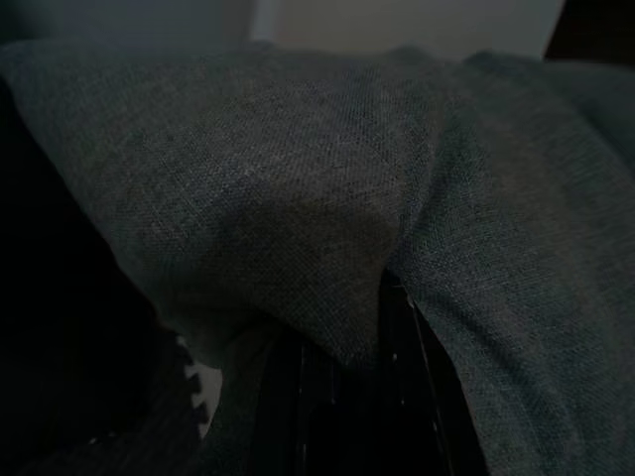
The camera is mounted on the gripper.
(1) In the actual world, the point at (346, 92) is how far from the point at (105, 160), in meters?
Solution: 0.061 m
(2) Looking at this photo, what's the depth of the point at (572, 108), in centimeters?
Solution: 14.9 cm
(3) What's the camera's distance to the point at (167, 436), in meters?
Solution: 0.631 m
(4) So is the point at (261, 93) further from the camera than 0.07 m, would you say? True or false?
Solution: true
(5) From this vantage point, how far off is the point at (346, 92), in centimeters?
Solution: 10.4 cm
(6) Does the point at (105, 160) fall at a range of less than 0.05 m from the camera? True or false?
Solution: false
